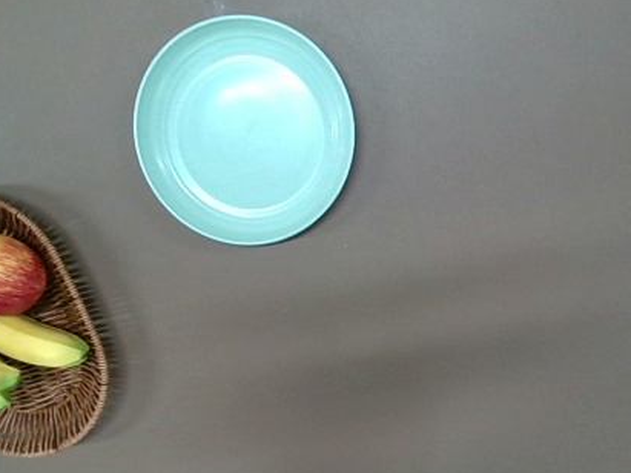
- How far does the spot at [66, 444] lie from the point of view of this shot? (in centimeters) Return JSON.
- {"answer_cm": 60.6}
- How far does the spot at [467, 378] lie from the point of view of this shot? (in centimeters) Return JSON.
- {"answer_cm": 57.6}
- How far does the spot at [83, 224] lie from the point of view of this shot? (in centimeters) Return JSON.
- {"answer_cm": 59.8}
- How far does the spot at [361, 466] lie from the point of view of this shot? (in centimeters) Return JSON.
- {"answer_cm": 60.5}
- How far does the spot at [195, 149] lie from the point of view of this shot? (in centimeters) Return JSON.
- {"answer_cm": 56.5}
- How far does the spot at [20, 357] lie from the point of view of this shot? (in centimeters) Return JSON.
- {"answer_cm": 57.3}
